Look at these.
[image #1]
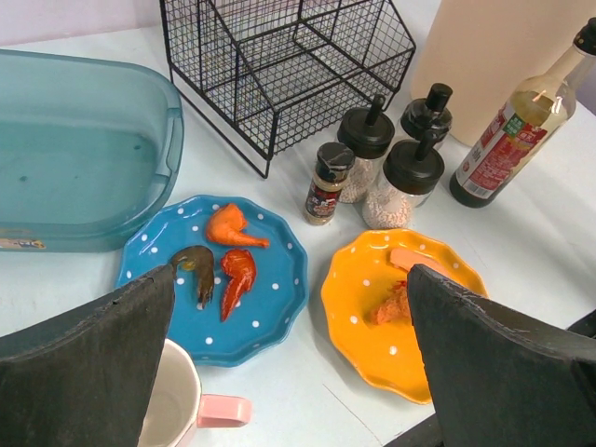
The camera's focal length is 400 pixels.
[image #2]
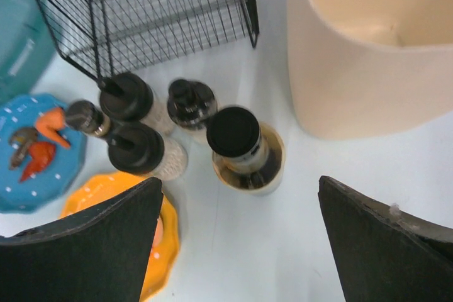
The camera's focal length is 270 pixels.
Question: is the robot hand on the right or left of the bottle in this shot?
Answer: right

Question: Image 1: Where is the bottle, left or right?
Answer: right

